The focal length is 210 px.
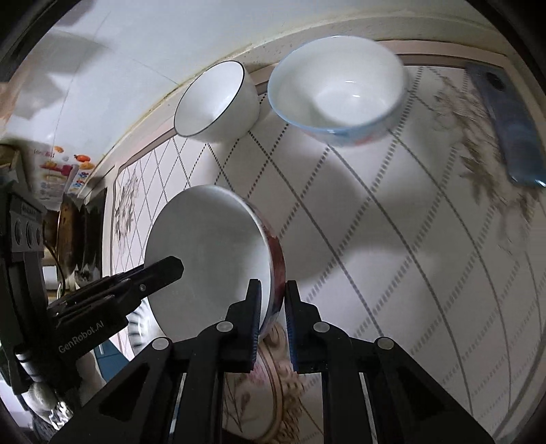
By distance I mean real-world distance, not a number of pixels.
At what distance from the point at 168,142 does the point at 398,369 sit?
16.36 inches

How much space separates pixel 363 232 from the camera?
6.86 inches

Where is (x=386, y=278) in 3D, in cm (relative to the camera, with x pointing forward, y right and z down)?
(16.2, 9.7, 4.0)

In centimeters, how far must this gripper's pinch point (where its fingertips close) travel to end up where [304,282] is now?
7.4

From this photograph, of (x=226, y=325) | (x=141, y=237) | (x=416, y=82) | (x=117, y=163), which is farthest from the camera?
(x=117, y=163)

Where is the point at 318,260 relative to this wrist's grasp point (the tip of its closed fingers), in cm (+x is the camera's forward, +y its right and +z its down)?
(6.3, 4.0, -1.1)

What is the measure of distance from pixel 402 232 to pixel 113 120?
0.53 meters

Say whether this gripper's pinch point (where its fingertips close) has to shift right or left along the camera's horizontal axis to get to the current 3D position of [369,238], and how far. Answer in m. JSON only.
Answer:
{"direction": "right", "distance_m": 0.082}

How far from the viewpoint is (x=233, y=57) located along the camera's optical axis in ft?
0.71

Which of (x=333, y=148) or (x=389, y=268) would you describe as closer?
(x=389, y=268)

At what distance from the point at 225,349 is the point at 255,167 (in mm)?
201

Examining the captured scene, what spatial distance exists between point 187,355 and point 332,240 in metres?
0.15

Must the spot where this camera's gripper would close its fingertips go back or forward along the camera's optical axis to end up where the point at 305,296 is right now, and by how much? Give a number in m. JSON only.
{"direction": "forward", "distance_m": 0.066}

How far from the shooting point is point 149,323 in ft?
0.86

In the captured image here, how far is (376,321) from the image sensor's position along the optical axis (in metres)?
0.16

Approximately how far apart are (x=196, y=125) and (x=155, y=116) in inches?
7.12

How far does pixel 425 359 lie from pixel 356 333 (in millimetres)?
80

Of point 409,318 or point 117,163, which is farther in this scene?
point 117,163

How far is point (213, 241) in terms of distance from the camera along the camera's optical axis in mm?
161

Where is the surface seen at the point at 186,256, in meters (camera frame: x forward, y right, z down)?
(0.161, -0.071, 0.019)

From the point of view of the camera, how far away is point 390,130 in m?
0.16

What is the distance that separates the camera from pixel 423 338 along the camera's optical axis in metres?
0.14

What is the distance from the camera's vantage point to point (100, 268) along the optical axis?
0.48 m

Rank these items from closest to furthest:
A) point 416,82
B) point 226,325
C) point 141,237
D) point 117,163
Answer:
point 226,325 → point 416,82 → point 141,237 → point 117,163

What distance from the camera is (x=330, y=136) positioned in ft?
0.48

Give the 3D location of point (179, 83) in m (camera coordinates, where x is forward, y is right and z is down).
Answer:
(0.257, -0.154, -0.244)

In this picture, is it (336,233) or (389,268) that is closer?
(389,268)
